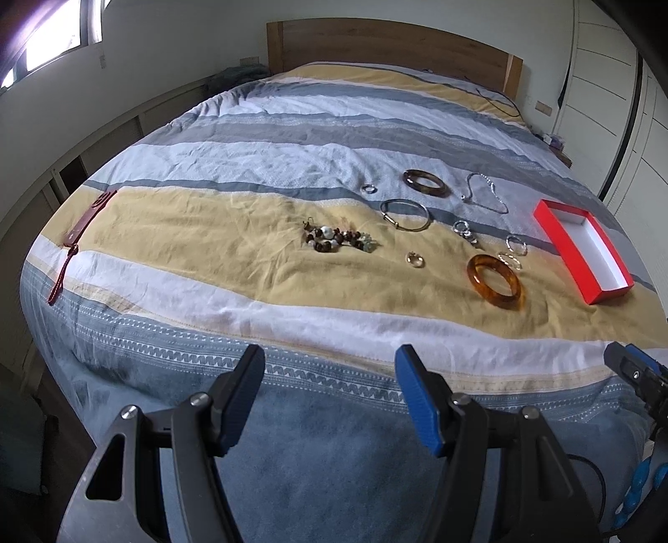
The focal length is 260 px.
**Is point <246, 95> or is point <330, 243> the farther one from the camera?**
point <246, 95>

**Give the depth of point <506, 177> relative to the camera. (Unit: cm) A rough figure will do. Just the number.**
43

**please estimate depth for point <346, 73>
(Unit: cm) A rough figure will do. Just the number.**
109

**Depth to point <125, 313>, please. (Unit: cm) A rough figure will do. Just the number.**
21

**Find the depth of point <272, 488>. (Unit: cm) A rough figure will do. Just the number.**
11

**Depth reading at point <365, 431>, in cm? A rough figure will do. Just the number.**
14

